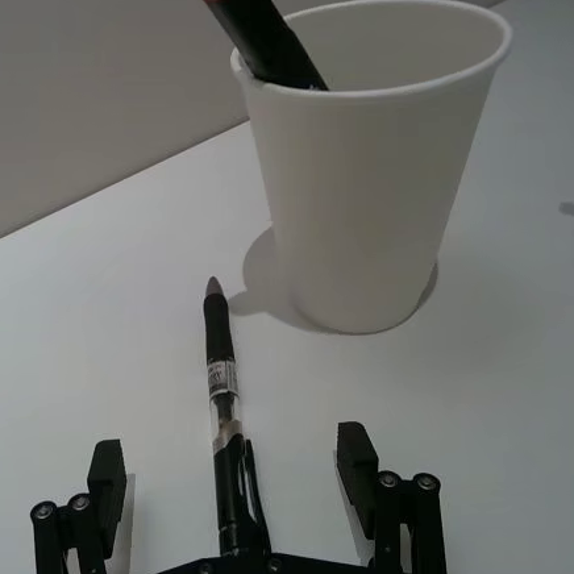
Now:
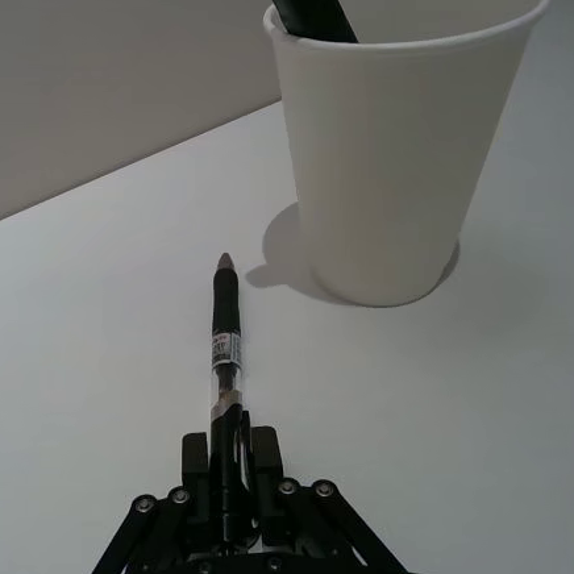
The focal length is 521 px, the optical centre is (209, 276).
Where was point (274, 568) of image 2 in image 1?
on the gripper
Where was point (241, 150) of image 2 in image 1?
[222, 171]
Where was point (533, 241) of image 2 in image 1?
[512, 260]
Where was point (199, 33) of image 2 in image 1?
[176, 55]
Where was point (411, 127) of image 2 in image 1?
[381, 168]
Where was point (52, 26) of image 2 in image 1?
[26, 57]
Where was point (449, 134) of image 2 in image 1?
[419, 174]
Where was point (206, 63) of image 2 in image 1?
[184, 85]
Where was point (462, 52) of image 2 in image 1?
[427, 98]
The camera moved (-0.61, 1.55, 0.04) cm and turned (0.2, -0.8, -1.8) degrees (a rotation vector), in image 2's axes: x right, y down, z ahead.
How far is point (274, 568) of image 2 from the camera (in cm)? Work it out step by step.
Match in image 1: it moves with the camera, so can't triangulate
Depth ≈ 10.5 cm
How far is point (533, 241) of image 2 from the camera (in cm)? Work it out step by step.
Match in image 1: (512, 260)
Lens distortion: small
With the camera's turn undone = (512, 260) rotated by (-0.2, 0.8, 1.8) degrees = (522, 271)
Parallax in y = 271 − 241 = 30 px
Pixels from centre = 271 − 276 = -5 px
Depth = (focal length × move down − pixels from centre × move ahead) ÷ parallax = (521 × 1.55 − (-5) × 0.04) ÷ 30 = (807.55 − (-0.2)) ÷ 30 = 807.75 ÷ 30 = 26.9 cm
